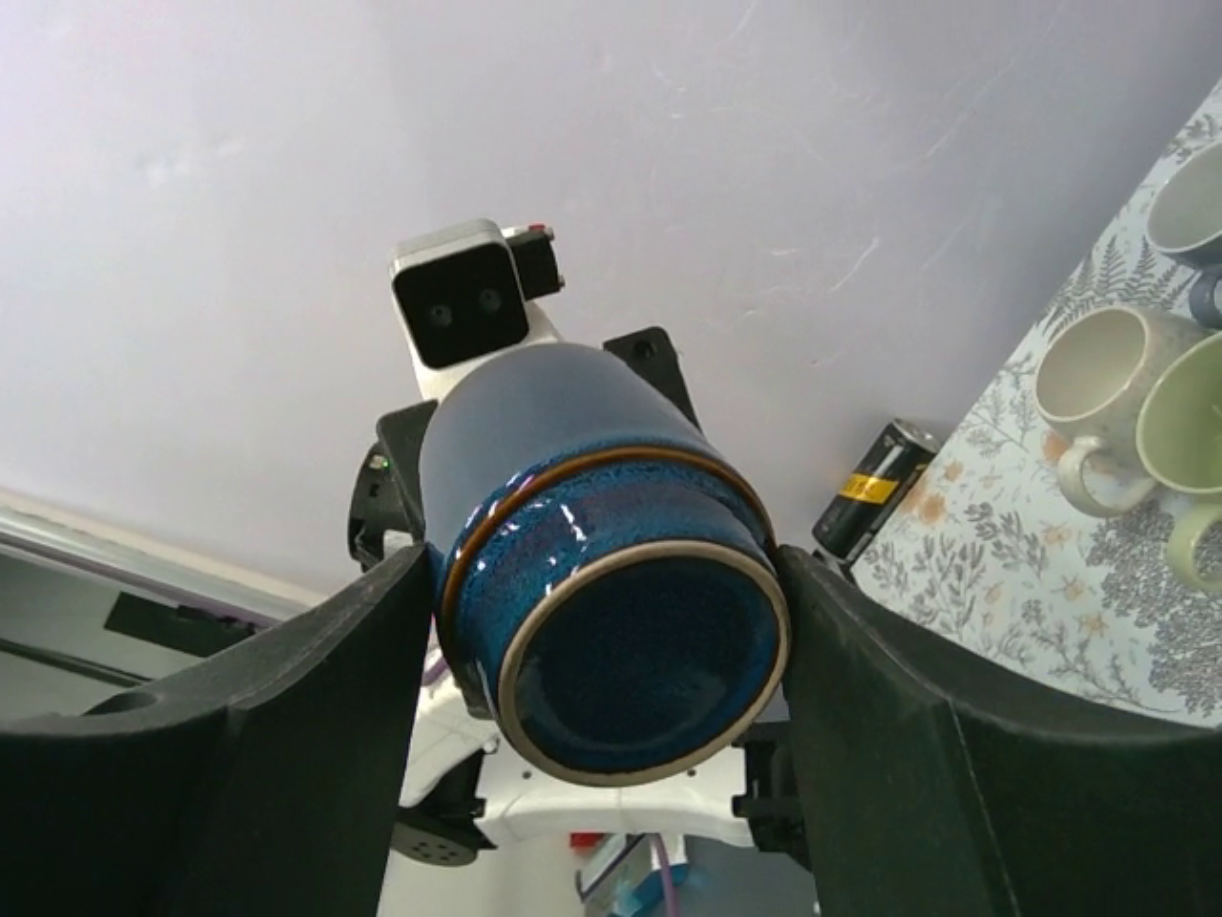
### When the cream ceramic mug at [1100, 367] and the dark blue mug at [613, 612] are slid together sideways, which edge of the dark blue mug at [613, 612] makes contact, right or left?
Right

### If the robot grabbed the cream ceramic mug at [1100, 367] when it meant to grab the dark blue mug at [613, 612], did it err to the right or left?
Right

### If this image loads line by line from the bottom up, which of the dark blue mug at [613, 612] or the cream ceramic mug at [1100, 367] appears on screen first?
The dark blue mug

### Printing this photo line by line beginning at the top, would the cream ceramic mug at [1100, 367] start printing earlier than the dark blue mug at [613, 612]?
Yes

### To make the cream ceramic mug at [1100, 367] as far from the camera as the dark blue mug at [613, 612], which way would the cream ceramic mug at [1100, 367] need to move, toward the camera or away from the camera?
Toward the camera

